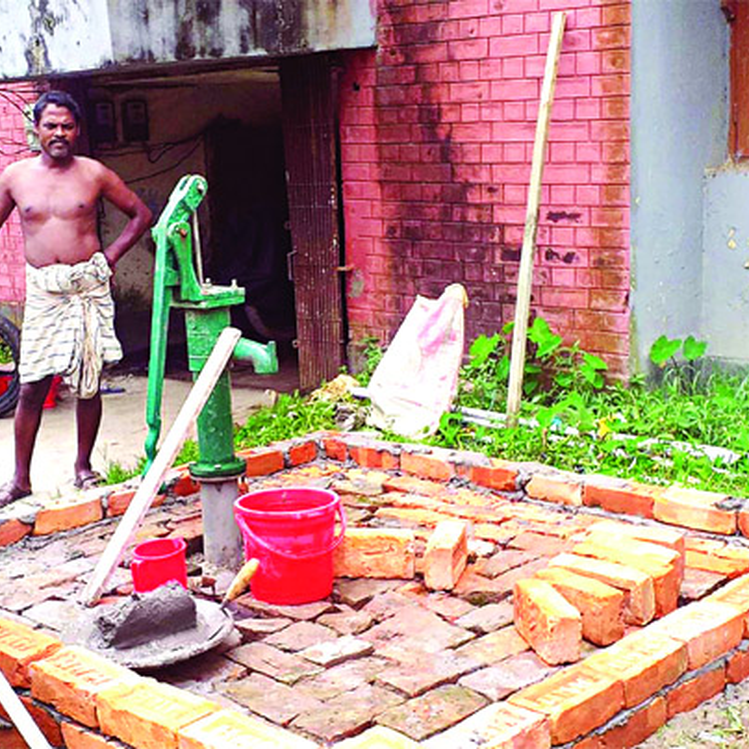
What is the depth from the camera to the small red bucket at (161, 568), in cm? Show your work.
Edge pixels: (129, 565), (187, 565)
Real size across the line of sight ≈ 19.3 cm
Size in the image = 187 − 129 = 58 px
Focal length ≈ 1230 px
Depth = focal length × real size ÷ size in the image = 1230 × 19.3 ÷ 58 = 409.3 cm
